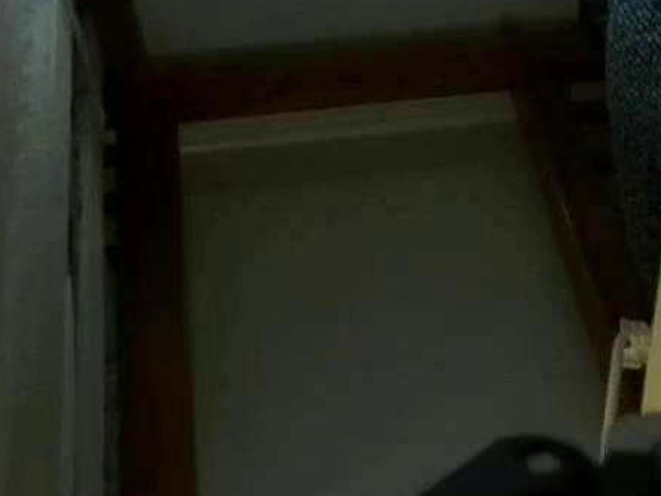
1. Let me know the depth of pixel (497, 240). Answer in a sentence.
It's 4.9 ft away.
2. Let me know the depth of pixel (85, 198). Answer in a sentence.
It's 4.0 ft away.
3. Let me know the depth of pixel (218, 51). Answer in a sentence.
It's 5.1 ft away.
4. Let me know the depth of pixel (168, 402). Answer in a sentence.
It's 4.1 ft away.
